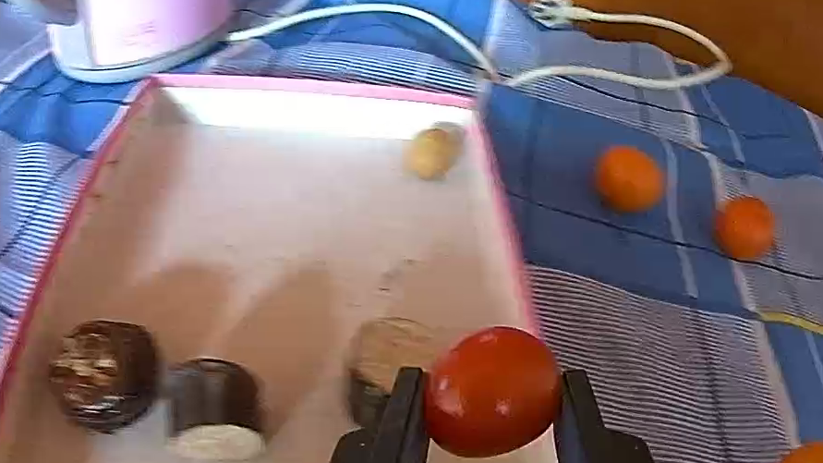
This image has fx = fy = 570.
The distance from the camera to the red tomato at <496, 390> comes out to 10cm.
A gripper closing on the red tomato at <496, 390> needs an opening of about 3cm.
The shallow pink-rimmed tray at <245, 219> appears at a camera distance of 25cm.
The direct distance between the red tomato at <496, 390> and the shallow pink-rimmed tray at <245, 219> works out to 19cm.
